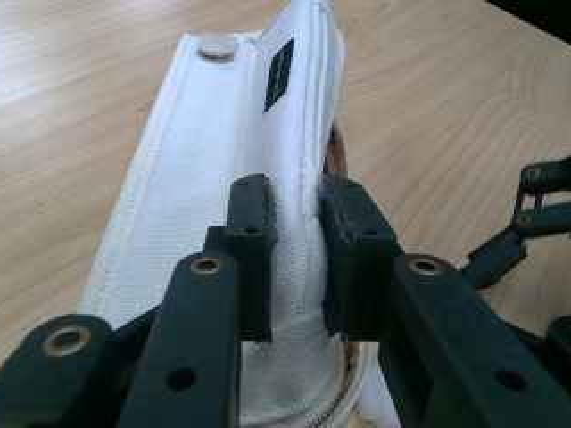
(1) From this vantage point, how far off is the surface at (182,31) (millimeters)? No need to be exact.
Solution: about 300 mm
(2) Which is closest to the camera between the surface at (384,56) and the surface at (213,255)?
Solution: the surface at (213,255)
(3) what is distance of the surface at (495,350) to the camera
Give it in millimeters. No need to be exact.
Solution: about 56 mm
(4) Is the surface at (402,355) more remote from the camera than the surface at (323,377)? Return a boolean.
Solution: false
(5) Tell me how far into the scene the surface at (190,79) sits, measured from the camera. Give it in millimeters. No need to be exact.
Solution: about 243 mm
(6) What's the 3D distance the surface at (190,79) to the surface at (495,350) (millimeters)? No need to be exact.
Solution: about 233 mm
(7) How far from the surface at (384,56) is the surface at (182,31) (millimeters)? No need to be exact.
Solution: about 179 mm
